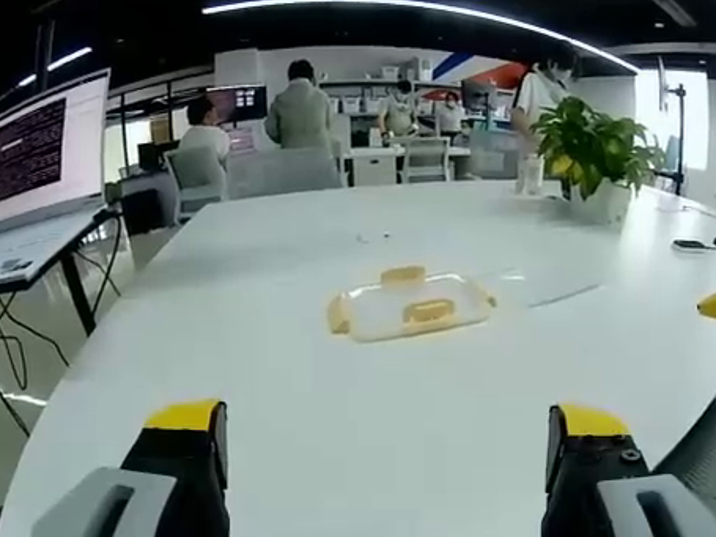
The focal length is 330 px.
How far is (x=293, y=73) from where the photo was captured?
7.917ft

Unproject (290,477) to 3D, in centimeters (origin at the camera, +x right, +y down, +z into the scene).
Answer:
(-5.2, 14.9, 20.2)

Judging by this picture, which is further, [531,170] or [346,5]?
[346,5]

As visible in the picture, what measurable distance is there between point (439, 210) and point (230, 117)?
2.929 metres

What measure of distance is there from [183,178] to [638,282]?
2536mm

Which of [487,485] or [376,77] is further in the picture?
[376,77]

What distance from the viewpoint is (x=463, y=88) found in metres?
4.164

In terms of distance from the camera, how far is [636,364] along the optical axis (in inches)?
9.84

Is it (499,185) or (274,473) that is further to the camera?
(499,185)

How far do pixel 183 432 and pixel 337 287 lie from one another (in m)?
0.402

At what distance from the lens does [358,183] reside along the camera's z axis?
3.113 m

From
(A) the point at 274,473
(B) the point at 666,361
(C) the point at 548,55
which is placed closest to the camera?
(A) the point at 274,473

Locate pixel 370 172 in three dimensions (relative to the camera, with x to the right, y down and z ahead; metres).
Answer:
(0.111, -0.916, 3.103)

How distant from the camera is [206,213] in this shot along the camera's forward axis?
1002 millimetres

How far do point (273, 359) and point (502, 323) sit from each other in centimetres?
26.2

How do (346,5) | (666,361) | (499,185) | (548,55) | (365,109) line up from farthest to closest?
(365,109) → (346,5) → (548,55) → (499,185) → (666,361)

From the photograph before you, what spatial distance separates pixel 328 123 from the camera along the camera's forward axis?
8.105 feet

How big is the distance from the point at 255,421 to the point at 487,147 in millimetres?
3049

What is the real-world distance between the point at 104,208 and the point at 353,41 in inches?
238.33

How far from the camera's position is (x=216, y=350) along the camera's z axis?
347 millimetres

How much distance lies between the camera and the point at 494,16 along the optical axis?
3673mm

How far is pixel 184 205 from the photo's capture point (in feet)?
7.306

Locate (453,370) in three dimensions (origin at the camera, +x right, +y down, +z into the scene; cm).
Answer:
(9.0, 9.8, 29.9)
